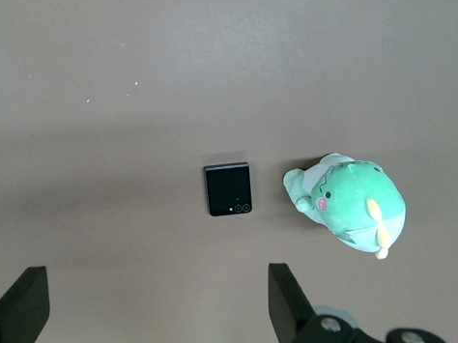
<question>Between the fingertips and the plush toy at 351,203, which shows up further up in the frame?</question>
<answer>the plush toy at 351,203</answer>
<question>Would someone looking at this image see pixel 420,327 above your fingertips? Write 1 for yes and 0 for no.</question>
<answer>0</answer>
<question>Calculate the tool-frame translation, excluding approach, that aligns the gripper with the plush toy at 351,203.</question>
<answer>8.4 in to the right, 2.0 in down</answer>
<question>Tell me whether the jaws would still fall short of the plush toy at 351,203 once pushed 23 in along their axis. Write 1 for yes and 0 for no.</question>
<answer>0</answer>
